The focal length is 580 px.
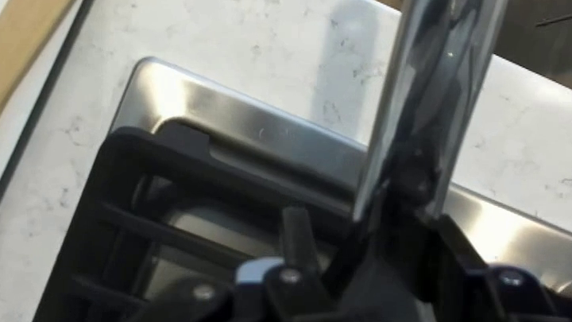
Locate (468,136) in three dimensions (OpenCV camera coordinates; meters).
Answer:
(0.097, -0.013, 0.318)

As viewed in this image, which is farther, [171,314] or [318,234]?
[318,234]

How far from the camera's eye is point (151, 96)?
287 millimetres

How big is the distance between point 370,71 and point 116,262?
0.159 metres

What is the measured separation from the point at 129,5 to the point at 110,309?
14.8 cm

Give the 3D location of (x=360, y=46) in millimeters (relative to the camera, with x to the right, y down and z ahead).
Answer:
(38, -59, 305)

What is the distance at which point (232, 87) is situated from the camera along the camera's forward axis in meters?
0.300

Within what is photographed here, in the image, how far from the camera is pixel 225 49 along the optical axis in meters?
0.298

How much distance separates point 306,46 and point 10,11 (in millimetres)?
143

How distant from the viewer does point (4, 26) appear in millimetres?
269

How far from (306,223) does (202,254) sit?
0.116 metres

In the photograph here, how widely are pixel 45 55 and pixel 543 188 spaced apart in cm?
26.9

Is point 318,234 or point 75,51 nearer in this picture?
point 318,234

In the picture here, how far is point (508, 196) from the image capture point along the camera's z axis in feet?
1.065

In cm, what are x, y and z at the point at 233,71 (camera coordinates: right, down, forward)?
(-2.7, -4.6, 29.9)

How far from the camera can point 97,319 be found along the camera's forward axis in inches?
10.03

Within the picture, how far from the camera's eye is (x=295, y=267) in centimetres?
12.8

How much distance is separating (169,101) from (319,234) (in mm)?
100

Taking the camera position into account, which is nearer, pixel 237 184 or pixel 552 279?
pixel 237 184

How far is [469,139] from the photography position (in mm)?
318

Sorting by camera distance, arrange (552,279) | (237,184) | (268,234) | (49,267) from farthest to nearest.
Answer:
(552,279) → (49,267) → (268,234) → (237,184)

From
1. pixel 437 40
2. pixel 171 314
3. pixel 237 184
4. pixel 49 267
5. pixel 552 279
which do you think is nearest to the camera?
pixel 171 314

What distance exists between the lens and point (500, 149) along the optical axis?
32.1 cm
